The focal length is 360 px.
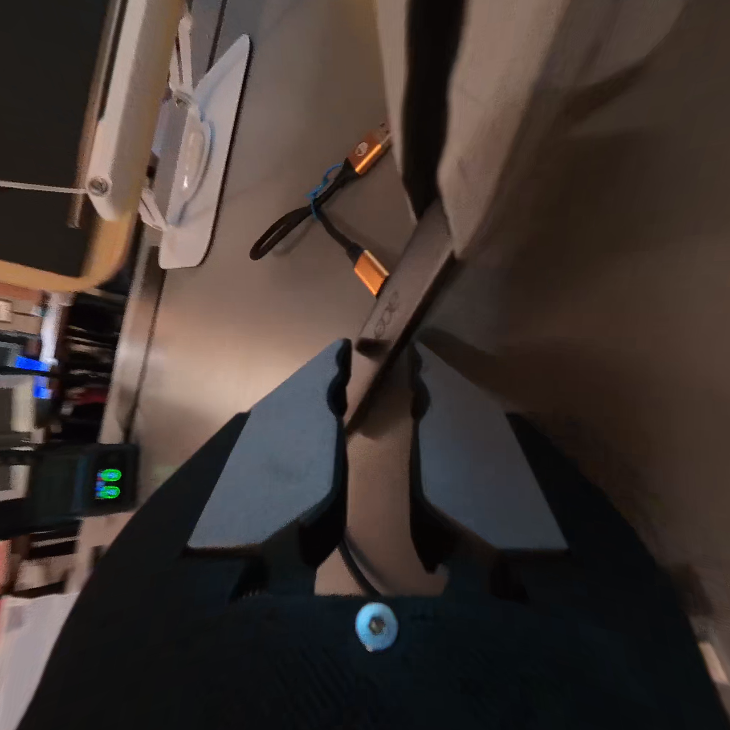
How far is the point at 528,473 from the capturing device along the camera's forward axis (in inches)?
2.96

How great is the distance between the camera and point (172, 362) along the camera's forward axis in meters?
0.391

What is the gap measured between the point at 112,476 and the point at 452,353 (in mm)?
422

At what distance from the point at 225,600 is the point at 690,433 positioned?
11.0cm

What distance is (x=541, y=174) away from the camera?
12.6 centimetres

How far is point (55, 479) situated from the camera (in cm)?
41.0

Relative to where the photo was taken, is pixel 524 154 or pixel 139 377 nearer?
pixel 524 154

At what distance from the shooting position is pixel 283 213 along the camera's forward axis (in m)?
0.260

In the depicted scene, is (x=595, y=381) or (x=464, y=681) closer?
(x=464, y=681)

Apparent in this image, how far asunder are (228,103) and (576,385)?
0.414 metres

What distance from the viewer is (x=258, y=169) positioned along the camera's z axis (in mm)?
304

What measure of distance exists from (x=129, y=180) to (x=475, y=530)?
1.053 ft

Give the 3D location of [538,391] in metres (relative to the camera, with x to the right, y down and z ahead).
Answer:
(0.058, 0.009, 0.115)

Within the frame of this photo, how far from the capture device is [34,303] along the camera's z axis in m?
4.011

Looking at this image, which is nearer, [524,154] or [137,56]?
[524,154]

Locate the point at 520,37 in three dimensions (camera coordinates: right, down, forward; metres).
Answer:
(0.029, -0.060, 0.067)

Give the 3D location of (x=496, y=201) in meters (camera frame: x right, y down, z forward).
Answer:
(0.036, -0.044, 0.097)

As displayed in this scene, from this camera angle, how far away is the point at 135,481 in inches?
16.25

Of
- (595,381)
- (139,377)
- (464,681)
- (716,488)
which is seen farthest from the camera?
(139,377)

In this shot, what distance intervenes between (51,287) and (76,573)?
0.558 metres

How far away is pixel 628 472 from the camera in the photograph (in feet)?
0.308

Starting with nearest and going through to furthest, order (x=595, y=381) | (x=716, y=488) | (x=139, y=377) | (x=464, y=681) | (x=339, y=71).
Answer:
(x=464, y=681), (x=716, y=488), (x=595, y=381), (x=339, y=71), (x=139, y=377)
